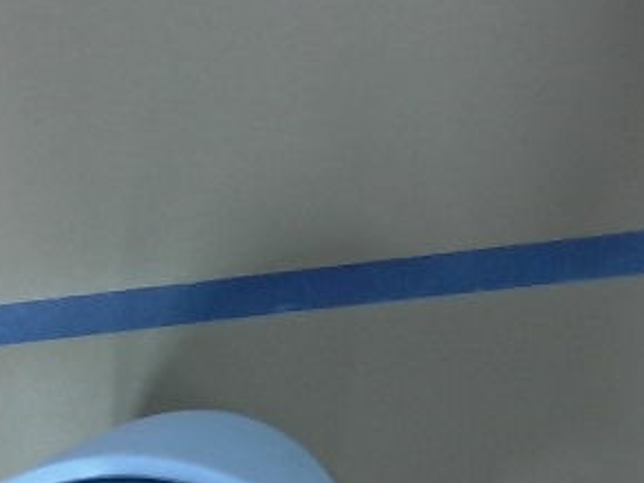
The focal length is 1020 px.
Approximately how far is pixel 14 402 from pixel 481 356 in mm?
113

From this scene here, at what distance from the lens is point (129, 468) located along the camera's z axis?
15.6 centimetres

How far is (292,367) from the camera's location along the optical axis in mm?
239

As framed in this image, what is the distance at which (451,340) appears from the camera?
0.236 metres

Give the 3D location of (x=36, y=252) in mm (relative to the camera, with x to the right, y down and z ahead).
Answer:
(-68, 3, 243)

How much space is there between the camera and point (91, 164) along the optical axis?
0.790 feet

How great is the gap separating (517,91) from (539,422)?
0.075 metres

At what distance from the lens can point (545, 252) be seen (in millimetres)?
233

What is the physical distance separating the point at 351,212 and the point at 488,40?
0.159 ft

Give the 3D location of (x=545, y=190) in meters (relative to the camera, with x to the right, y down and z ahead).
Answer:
(0.050, -0.011, 0.233)

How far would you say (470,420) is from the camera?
0.236 m

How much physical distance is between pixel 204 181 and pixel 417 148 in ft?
0.163

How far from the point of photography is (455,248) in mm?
235

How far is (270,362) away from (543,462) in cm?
6.8

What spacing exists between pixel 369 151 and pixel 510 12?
4.3cm

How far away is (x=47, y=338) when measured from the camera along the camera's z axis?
0.798 feet

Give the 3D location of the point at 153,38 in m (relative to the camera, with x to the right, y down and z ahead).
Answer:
(-0.039, -0.046, 0.239)

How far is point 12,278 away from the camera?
0.799ft
